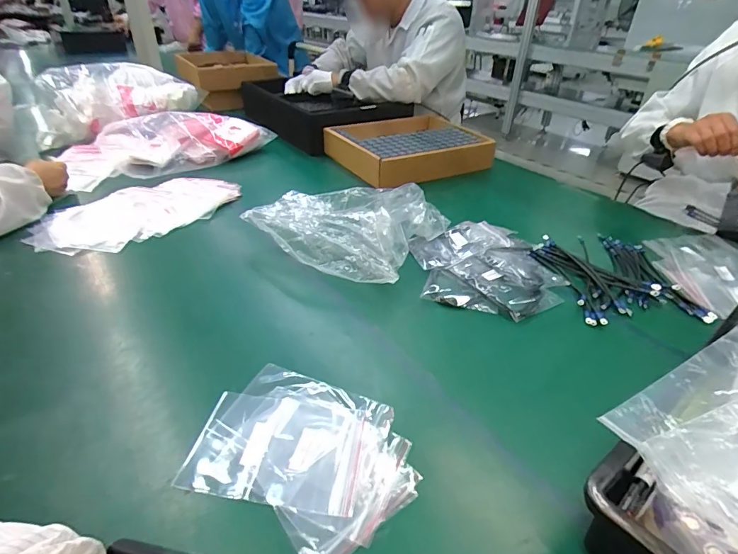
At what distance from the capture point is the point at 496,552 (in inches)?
14.79

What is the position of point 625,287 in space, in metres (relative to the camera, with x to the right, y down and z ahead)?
(0.430, 0.018, 0.721)

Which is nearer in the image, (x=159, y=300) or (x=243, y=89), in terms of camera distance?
(x=159, y=300)

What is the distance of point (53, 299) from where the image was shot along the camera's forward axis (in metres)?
0.68

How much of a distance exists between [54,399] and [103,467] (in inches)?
5.52

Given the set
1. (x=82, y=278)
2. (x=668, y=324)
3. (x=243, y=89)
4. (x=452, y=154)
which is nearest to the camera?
(x=668, y=324)

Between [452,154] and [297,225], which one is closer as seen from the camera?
[297,225]

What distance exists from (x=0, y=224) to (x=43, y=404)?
0.48 meters

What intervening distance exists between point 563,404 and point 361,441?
26.6cm

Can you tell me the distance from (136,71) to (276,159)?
0.55m

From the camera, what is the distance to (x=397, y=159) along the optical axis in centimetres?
105.3

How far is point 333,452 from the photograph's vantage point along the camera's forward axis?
17.68 inches

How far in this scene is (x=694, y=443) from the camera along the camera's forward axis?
0.35 m

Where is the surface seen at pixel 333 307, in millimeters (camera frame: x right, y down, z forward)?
(-56, 48, 686)

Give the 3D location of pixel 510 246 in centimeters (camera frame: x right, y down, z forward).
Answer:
(25.7, -5.5, 78.2)

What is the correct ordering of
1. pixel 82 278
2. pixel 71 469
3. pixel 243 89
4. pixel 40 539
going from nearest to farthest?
1. pixel 40 539
2. pixel 71 469
3. pixel 82 278
4. pixel 243 89

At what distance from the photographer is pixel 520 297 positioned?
2.256ft

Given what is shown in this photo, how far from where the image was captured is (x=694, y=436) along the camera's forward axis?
35.6 cm

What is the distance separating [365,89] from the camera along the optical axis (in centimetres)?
130.5

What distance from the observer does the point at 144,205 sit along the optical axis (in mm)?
910

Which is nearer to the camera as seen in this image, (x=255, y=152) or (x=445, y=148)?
(x=445, y=148)

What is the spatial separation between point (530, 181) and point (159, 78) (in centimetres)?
124.1

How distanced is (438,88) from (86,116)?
1.06 meters
